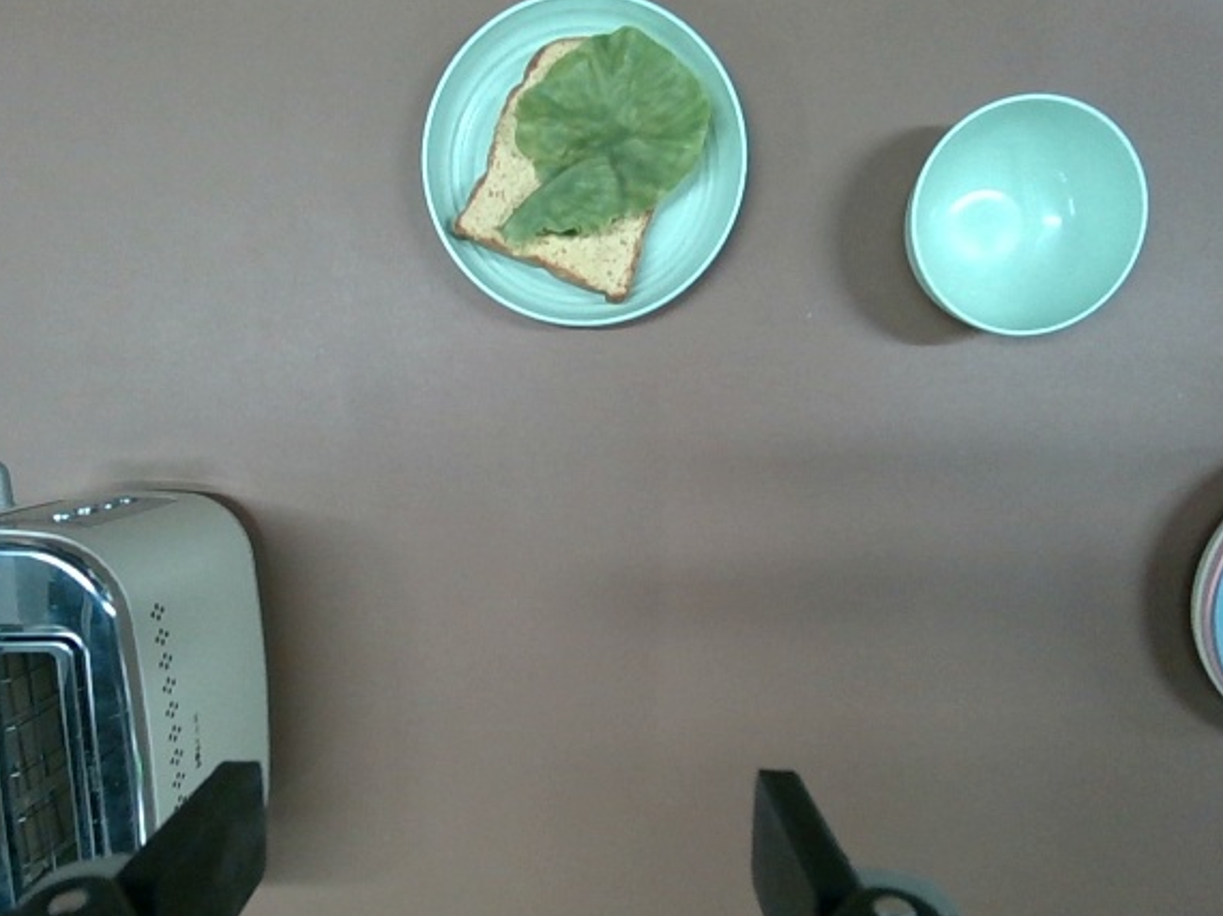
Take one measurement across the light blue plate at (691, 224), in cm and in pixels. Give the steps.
Physical size ≈ 19.7 cm
Edges: (423, 157), (745, 157)
Apparent size = 745 − 423 = 322 px
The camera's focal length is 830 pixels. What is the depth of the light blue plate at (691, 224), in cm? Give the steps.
Depth = focal length × physical size ÷ apparent size = 830 × 19.7 ÷ 322 = 50.8 cm
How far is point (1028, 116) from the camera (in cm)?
47.8
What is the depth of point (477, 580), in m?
0.565
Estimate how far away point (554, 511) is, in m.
0.558
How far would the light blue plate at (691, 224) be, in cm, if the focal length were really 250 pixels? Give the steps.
Depth = focal length × physical size ÷ apparent size = 250 × 19.7 ÷ 322 = 15.3 cm
